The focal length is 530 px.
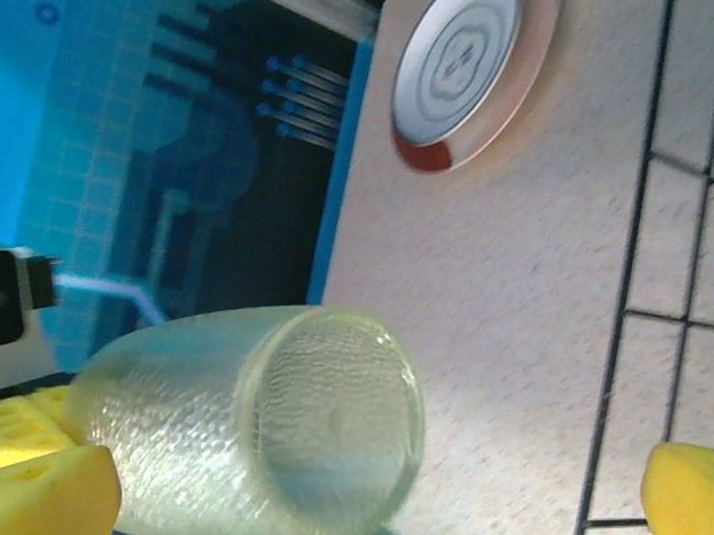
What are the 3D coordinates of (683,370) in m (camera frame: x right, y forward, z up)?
(0.217, 0.338, -0.068)

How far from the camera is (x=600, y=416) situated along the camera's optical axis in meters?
0.261

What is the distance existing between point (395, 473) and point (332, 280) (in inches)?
25.49

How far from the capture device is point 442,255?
57.8 centimetres

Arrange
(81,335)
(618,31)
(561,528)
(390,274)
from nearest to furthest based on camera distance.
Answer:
(561,528) → (618,31) → (390,274) → (81,335)

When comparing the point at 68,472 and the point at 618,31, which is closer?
the point at 68,472

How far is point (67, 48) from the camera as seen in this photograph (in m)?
0.687

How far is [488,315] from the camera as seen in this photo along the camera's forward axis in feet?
1.644

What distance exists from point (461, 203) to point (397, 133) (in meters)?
0.127

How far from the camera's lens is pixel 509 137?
20.57 inches

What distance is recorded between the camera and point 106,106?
2.335ft

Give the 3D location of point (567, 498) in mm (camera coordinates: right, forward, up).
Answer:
(161, 390, -176)

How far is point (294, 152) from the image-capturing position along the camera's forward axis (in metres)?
0.848

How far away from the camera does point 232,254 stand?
80.8cm

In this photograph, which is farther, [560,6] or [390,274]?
[390,274]

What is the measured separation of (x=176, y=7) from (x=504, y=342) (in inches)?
25.31

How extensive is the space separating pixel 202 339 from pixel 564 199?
0.386 metres

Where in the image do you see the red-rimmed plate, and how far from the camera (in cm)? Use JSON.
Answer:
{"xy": [470, 58], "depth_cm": 56.3}
